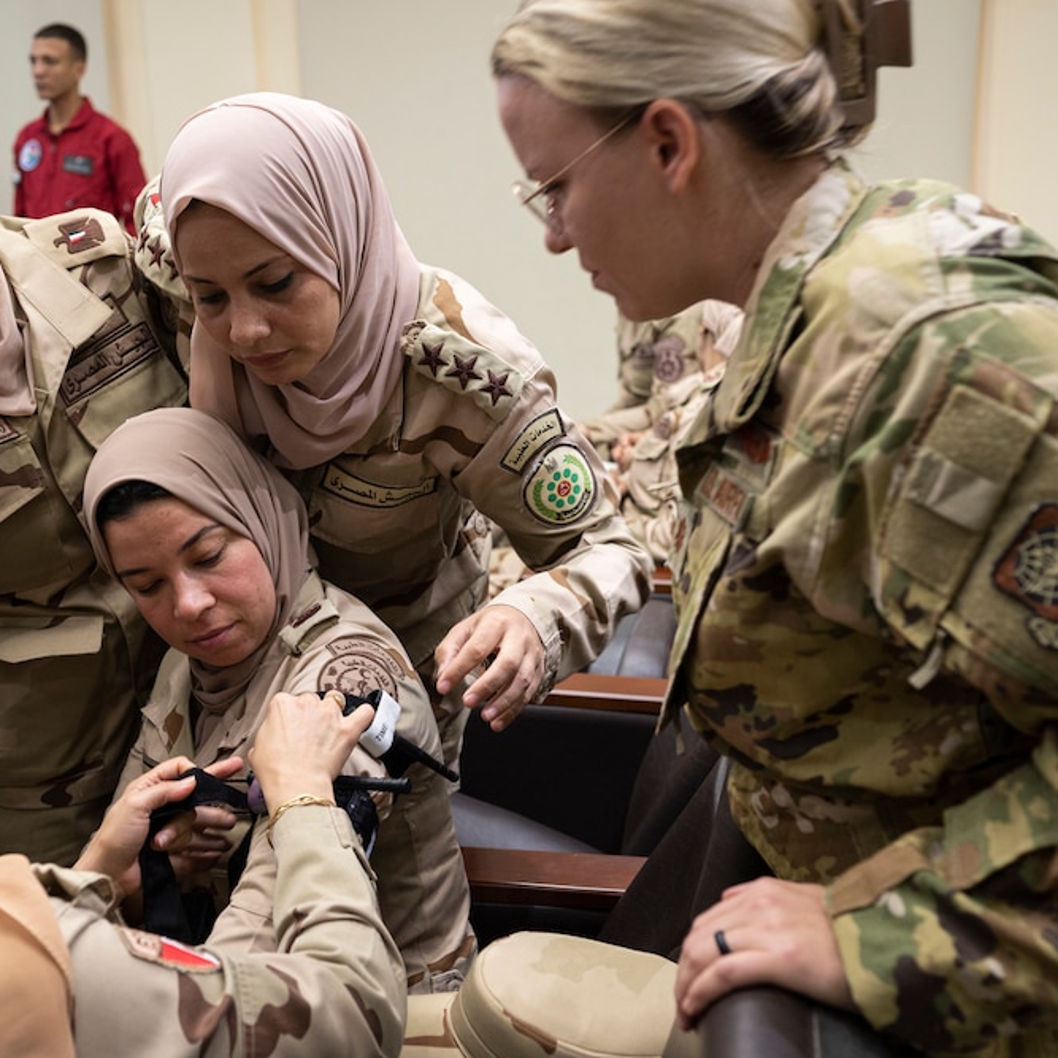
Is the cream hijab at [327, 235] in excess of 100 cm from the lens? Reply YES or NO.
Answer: YES
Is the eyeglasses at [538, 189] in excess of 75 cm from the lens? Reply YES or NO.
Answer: YES
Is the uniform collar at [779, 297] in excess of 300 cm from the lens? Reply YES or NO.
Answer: NO
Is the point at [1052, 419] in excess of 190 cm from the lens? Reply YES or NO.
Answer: NO
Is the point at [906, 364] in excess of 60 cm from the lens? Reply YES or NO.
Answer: YES
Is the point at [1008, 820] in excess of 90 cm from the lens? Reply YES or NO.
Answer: YES
